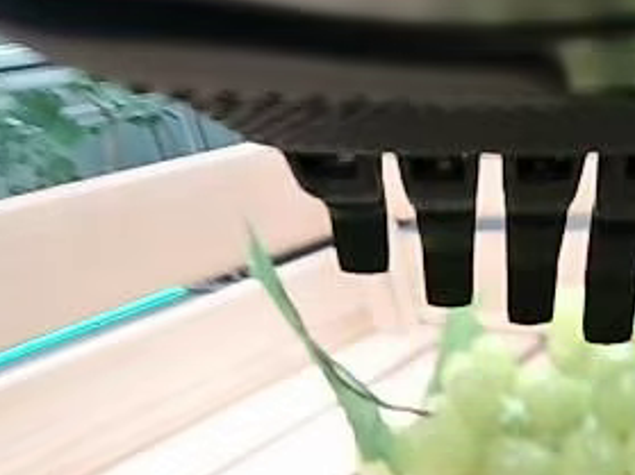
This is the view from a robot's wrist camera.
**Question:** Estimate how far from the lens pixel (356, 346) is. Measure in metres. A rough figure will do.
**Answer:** Approximately 0.41 metres.

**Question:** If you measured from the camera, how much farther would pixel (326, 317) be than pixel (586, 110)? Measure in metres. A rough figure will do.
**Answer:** Close to 0.34 metres.

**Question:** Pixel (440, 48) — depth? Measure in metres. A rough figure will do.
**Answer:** About 0.06 metres from the camera.

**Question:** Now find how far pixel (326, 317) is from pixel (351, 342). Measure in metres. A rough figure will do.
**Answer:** They're about 0.02 metres apart.

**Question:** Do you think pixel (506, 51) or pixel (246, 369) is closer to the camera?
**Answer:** That's pixel (506, 51).

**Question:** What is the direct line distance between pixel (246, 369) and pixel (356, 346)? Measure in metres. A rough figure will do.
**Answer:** About 0.06 metres.

